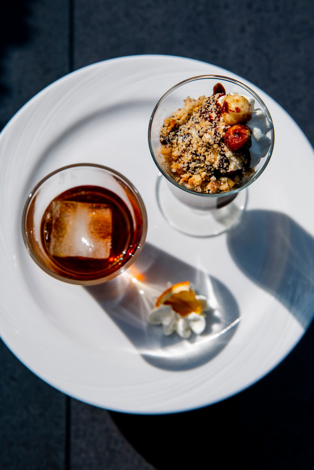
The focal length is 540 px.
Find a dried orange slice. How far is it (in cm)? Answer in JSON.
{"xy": [180, 299], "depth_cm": 39.7}
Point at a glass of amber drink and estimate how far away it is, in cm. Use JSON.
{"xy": [83, 223], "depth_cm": 39.5}
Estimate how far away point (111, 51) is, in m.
0.53
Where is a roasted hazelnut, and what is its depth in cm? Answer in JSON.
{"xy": [236, 109], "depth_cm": 33.4}
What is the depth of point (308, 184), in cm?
40.1
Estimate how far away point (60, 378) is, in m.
0.39
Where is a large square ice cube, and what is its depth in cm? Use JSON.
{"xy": [80, 230], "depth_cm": 39.5}
